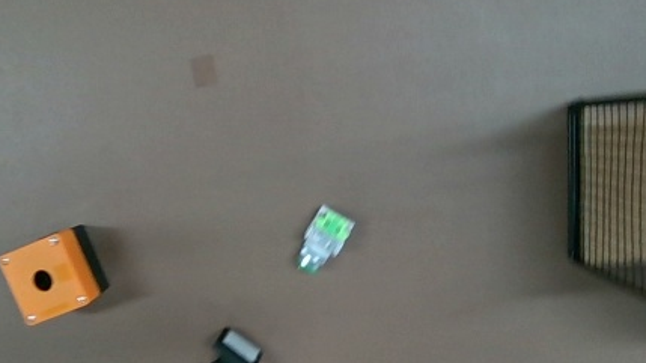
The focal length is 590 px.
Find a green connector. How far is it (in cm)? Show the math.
Pixel: (326, 237)
Edges: (307, 271), (338, 213)
Size in pixels = √((338 − 307)² + (271 − 213)²) = 66 px
Physical size ≈ 6.7 cm
Depth = focal length × physical size / size in pixels = 590 × 6.7 / 66 = 59.9 cm
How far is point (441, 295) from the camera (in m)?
0.604
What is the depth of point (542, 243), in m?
0.584
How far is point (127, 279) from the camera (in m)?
0.638
